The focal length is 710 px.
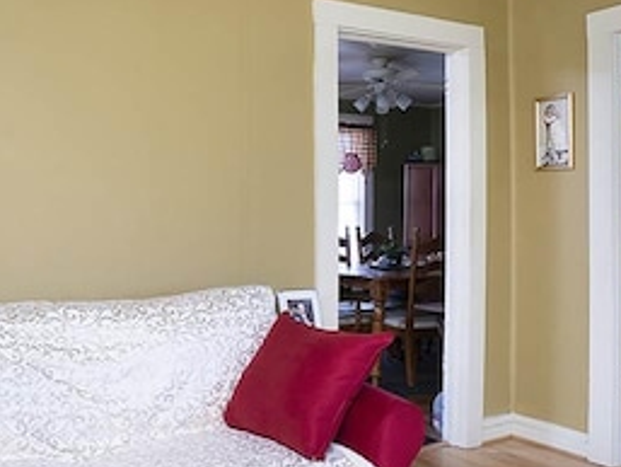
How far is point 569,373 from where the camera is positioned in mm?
3932

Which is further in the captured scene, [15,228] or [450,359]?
[450,359]

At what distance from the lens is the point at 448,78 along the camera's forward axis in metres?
4.06

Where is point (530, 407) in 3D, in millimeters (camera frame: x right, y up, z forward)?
(1148, -940, 4123)

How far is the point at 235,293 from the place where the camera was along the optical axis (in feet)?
8.94

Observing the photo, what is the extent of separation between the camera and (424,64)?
21.1ft

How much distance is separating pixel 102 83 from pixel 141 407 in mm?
1282

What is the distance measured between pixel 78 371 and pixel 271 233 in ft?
4.04

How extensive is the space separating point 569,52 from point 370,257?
9.29ft

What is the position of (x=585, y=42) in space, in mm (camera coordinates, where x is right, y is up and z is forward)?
(1335, 960, 3819)

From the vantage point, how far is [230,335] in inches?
101

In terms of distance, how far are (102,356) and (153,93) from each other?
1151 mm

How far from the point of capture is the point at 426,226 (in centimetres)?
793

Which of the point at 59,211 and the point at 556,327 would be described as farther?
the point at 556,327

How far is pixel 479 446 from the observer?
3.98 metres

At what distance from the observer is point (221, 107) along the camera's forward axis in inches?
121

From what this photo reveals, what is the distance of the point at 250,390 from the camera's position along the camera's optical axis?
2394mm

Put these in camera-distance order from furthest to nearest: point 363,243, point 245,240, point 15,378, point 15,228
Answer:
point 363,243 → point 245,240 → point 15,228 → point 15,378

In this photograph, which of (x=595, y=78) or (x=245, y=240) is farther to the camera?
(x=595, y=78)

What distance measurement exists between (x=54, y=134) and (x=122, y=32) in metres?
0.52

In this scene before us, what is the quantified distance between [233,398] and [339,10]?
1939 mm

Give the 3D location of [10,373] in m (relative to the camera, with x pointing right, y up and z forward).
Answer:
(-0.94, -0.44, 2.10)

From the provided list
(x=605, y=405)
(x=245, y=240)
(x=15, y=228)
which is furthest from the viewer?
(x=605, y=405)
